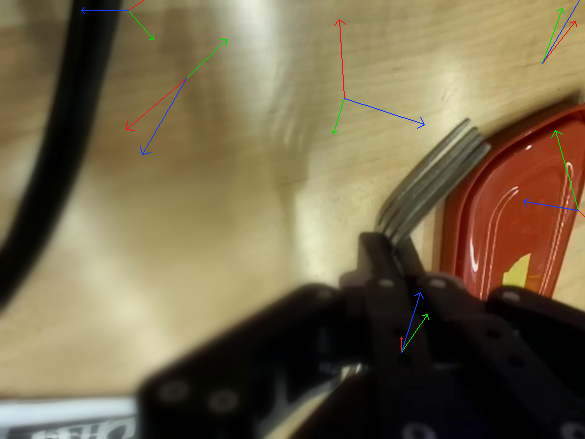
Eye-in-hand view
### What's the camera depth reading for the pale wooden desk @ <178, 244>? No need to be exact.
7 inches

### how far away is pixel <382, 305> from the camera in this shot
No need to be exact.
5 inches

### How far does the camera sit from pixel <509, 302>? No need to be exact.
5 inches

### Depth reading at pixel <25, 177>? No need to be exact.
6 inches

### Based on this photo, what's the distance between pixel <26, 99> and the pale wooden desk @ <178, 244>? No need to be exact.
3 inches

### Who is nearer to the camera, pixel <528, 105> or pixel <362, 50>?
Pixel <362, 50>

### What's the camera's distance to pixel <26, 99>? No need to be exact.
5 inches

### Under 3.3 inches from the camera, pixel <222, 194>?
No

